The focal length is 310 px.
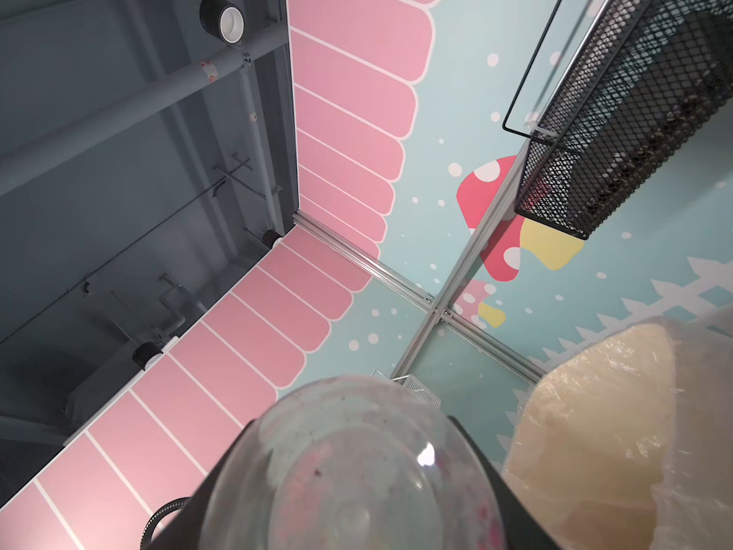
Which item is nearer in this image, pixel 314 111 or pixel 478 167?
pixel 478 167

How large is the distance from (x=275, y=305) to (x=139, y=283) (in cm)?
272.5

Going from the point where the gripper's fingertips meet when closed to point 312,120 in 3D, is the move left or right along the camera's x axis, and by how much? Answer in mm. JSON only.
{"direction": "left", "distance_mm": 129}

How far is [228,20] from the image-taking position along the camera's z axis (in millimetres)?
1484

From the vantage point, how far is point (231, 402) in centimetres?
73.2

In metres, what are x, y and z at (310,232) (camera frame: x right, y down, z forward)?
(-0.185, -0.130, 0.993)

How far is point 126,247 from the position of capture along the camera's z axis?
101.04 inches

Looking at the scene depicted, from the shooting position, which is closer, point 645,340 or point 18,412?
point 645,340

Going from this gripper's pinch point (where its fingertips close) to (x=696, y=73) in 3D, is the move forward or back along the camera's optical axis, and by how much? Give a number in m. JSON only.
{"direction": "forward", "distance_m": 0.126}

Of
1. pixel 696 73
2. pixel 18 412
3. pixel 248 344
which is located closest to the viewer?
pixel 696 73

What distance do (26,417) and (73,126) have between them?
2.210 metres

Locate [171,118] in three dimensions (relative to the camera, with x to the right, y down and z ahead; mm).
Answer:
(-1579, -1180, 2389)

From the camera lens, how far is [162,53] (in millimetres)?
2102

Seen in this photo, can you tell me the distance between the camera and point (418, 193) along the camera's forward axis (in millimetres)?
679

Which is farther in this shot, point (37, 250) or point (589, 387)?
point (37, 250)

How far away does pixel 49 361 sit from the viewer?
2.456 m

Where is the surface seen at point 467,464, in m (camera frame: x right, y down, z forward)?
(0.025, 0.044, 0.078)

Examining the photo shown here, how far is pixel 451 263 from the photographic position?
75.8 centimetres

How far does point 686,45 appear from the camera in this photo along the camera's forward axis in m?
0.247

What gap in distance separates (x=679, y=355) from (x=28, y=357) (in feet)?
11.723

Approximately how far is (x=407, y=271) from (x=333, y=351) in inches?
11.54

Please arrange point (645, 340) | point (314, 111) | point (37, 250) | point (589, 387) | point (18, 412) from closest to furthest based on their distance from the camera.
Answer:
point (645, 340) → point (589, 387) → point (314, 111) → point (37, 250) → point (18, 412)

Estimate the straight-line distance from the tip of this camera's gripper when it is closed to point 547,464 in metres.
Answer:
0.361

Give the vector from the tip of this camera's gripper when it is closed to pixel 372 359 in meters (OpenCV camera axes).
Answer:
(0.017, 0.155, 0.715)

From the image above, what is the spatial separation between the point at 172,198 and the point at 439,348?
2859 mm

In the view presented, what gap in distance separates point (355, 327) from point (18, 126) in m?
2.280

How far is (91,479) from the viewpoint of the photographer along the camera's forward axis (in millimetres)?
634
